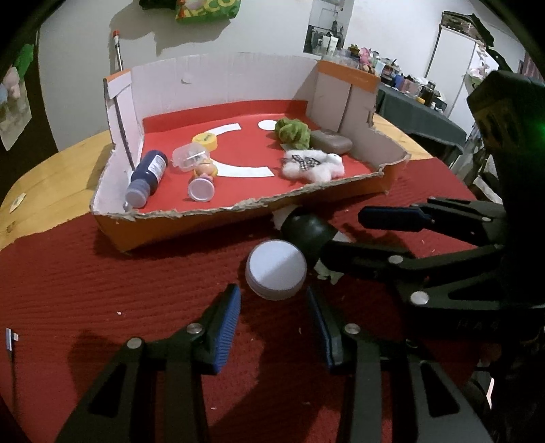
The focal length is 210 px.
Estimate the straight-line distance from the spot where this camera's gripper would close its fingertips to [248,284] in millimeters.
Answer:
16

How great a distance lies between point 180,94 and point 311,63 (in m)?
0.201

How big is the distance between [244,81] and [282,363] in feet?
1.070

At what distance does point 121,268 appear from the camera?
0.123 meters

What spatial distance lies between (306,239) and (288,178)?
0.080 meters

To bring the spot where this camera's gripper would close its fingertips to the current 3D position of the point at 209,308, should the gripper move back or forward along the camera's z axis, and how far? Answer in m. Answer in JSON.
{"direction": "back", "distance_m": 0.034}

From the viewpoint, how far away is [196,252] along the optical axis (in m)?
0.140

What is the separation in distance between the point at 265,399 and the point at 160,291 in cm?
9.2

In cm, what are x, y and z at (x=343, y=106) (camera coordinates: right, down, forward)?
(9.7, -17.8, 23.6)

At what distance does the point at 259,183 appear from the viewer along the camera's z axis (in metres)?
0.184

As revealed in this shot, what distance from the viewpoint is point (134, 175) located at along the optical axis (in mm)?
145

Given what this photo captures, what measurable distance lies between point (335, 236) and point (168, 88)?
274 millimetres

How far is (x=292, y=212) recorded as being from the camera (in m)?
0.147

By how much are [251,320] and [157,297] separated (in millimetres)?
63

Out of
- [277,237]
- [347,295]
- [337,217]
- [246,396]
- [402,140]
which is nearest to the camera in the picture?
[246,396]

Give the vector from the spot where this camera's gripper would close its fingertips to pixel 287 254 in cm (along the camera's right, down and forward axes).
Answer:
(1.0, -2.3, 0.6)

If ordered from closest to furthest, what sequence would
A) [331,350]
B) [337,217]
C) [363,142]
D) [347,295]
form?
1. [331,350]
2. [347,295]
3. [337,217]
4. [363,142]

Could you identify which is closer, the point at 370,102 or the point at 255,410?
the point at 255,410

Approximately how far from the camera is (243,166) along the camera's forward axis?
202 millimetres

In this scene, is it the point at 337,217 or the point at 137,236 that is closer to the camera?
the point at 137,236

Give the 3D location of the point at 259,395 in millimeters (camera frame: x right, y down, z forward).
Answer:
(-8, 88, 91)

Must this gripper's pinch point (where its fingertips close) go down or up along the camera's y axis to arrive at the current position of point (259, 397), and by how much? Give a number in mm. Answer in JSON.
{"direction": "down", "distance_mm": 54}

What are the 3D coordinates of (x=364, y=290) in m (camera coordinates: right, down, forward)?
(0.066, 0.040, 0.137)

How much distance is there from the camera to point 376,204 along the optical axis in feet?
0.645

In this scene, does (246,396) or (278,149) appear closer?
(246,396)

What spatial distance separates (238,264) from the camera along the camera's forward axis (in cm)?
14.0

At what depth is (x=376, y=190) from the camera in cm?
20.1
